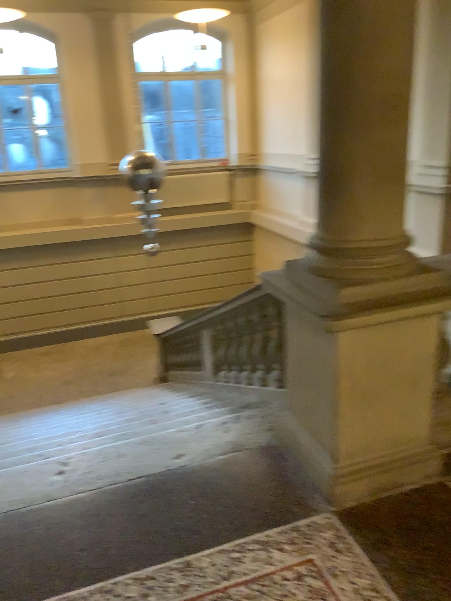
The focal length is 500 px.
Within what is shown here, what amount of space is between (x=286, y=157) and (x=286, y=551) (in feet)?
5.14

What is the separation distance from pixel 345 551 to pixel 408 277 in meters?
1.10

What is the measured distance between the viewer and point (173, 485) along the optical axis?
91.0 inches

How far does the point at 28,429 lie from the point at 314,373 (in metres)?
2.80

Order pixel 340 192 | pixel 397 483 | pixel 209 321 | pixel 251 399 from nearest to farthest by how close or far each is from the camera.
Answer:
pixel 340 192, pixel 397 483, pixel 251 399, pixel 209 321

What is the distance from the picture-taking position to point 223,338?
4000 millimetres

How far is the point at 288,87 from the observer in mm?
1965

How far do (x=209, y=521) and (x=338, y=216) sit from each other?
4.48 ft

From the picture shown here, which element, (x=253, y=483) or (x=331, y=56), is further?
(x=253, y=483)

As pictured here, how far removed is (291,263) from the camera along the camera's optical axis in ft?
7.01

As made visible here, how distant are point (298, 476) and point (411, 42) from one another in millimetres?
1845

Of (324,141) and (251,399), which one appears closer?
(324,141)

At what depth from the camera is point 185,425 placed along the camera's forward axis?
2.90 metres

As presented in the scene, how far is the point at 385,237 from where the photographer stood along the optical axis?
2.00 m

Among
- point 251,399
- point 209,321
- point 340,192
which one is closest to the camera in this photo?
point 340,192

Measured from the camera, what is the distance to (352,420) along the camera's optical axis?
214cm

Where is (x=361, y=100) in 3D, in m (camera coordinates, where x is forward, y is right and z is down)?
(1.81, 0.50, -0.70)

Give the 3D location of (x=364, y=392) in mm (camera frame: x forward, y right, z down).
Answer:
(2127, 597, 420)

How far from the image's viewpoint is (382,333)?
207cm

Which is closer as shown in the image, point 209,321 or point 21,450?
point 21,450

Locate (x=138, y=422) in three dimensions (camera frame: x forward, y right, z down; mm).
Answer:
(3326, -574, 861)

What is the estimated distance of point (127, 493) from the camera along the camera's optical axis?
2279 mm

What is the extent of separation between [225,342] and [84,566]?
2248 millimetres
